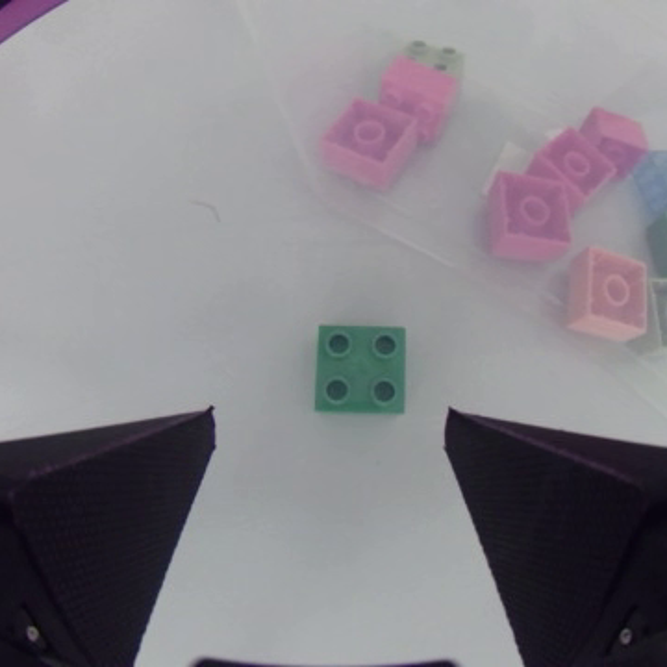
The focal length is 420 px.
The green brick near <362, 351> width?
3.0 centimetres.
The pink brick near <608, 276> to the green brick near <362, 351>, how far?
10.8 centimetres.
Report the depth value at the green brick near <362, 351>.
14.6 centimetres.
